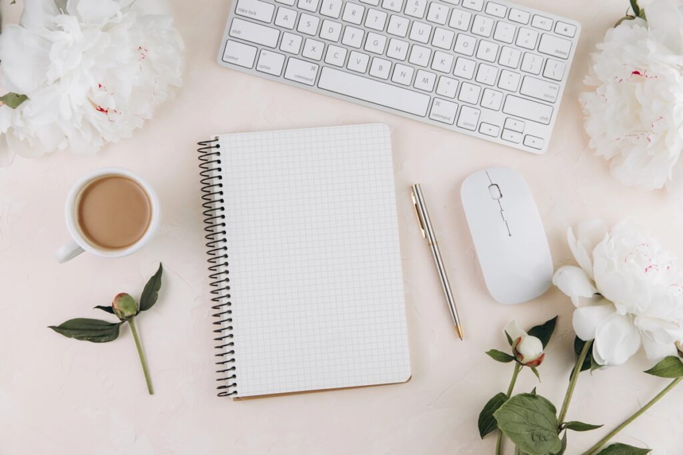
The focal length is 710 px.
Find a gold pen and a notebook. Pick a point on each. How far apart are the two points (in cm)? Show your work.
Gold pen: at (435, 252), depth: about 58.9 cm
Notebook: at (305, 259), depth: about 58.3 cm
Offset in the image plane: about 10.7 cm
Depth offset = 58.9 - 58.3 = 0.6 cm
Straight-line distance = sqrt(offset in the image plane^2 + depth offset^2) = sqrt(10.7^2 + 0.6^2) = 10.7 cm
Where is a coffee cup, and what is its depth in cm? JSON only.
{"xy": [109, 215], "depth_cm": 55.1}
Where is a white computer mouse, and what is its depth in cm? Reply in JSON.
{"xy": [507, 235], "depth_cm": 57.9}
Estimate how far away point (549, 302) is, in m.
0.598
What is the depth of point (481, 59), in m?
0.594
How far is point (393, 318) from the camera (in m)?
0.585
